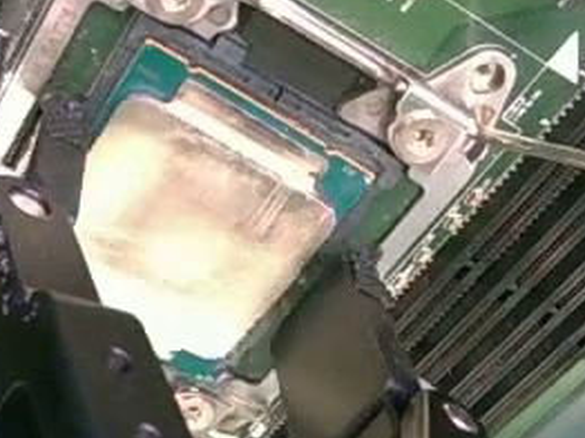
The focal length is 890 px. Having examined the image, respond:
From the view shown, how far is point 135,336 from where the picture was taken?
3.52 inches

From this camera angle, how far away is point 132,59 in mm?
136

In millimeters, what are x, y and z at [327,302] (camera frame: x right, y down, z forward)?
(5, 14, 151)

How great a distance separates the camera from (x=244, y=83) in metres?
0.142

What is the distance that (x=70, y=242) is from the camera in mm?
105

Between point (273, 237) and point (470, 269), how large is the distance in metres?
0.039

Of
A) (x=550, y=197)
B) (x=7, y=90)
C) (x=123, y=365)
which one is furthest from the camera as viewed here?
(x=550, y=197)

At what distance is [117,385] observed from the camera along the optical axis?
0.262ft

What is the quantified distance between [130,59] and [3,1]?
21 millimetres

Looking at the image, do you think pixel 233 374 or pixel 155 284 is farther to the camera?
pixel 233 374

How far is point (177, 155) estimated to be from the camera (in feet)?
0.466

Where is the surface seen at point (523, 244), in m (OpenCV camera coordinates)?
(0.041, 0.005, 0.169)

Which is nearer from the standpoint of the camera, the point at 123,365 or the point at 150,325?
the point at 123,365

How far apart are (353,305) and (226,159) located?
3.1 cm

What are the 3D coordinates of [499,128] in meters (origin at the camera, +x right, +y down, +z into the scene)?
(0.034, -0.015, 0.156)

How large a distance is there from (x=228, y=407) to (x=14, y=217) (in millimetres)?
84

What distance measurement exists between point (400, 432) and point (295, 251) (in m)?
0.044

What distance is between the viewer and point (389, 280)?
16.9 cm

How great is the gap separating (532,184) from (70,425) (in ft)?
0.348

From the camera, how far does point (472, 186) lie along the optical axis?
6.35 inches

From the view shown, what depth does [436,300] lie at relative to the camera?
6.78 inches

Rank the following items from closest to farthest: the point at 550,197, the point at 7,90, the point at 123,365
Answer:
1. the point at 123,365
2. the point at 7,90
3. the point at 550,197

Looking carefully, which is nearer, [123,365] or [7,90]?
[123,365]
